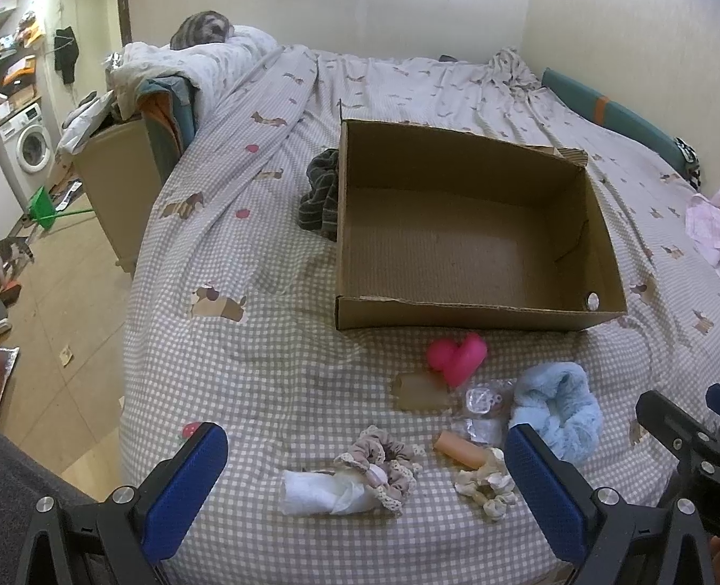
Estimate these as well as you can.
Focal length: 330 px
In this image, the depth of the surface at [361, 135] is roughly 30.1 cm.
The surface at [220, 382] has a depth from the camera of 26.0 cm.
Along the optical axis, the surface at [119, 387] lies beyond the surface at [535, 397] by 51.7 cm.
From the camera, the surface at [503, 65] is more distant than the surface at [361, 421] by 102.6 cm.
